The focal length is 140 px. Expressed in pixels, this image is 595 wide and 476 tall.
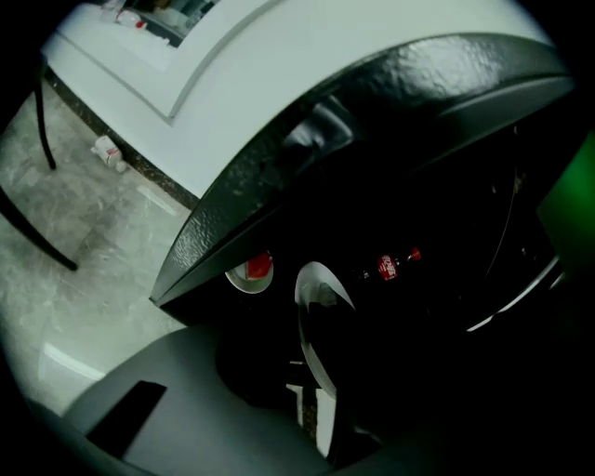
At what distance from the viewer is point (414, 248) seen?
0.247 metres

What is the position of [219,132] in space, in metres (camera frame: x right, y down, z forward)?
(-0.208, -0.269, 0.282)

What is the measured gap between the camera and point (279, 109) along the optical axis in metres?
0.252

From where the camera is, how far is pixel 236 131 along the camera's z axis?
0.286m

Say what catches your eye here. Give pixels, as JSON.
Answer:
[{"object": "open black fridge", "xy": [373, 112]}]

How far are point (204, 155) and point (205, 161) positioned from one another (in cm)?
1.7

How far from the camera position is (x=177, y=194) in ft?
1.376

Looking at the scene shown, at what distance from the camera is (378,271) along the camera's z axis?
26.0 cm

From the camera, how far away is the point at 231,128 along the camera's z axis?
279 millimetres

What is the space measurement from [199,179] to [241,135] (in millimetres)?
215

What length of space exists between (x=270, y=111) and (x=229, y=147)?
0.144m

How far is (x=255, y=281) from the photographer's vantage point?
304 mm

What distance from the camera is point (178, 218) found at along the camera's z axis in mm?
426

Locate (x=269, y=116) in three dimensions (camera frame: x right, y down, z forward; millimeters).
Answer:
(-74, -280, 264)

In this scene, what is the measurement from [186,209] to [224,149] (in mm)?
319
